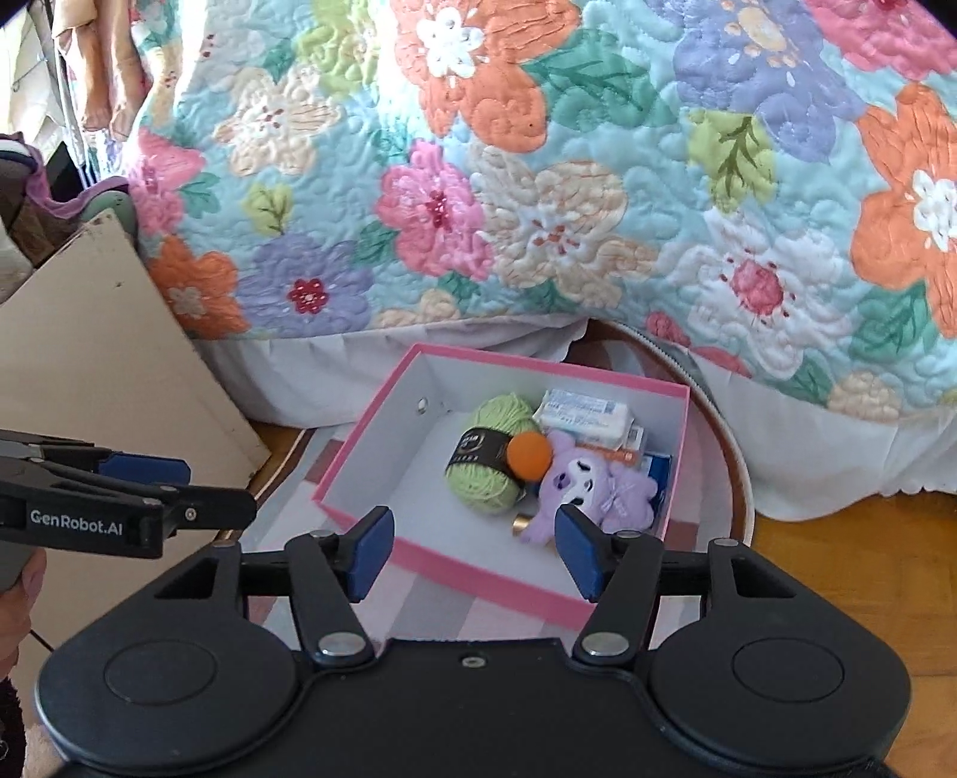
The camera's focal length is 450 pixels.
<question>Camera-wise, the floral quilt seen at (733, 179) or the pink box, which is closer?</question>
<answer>The floral quilt sits closer.</answer>
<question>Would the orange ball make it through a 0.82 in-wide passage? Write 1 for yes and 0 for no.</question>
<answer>0</answer>
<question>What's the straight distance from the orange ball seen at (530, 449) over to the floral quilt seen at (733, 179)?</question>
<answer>I get 10 in.</answer>
